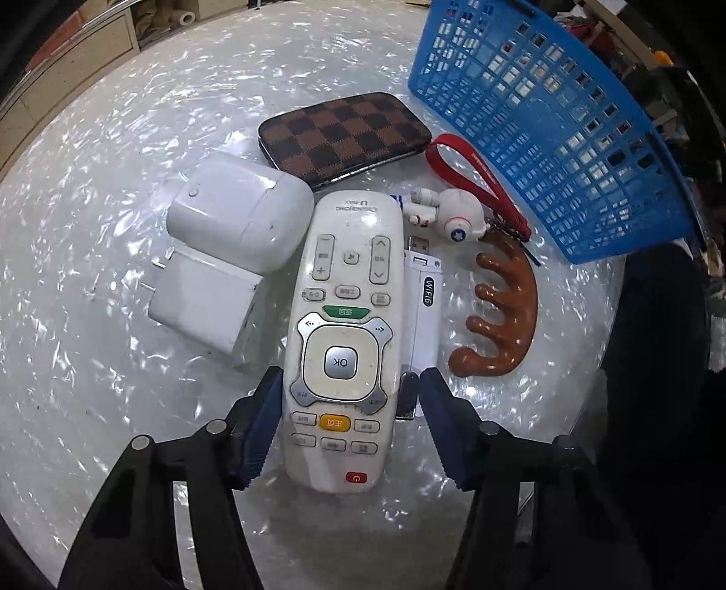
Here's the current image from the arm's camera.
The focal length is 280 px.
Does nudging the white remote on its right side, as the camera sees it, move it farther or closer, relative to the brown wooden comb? farther
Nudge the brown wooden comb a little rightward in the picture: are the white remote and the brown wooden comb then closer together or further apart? further apart
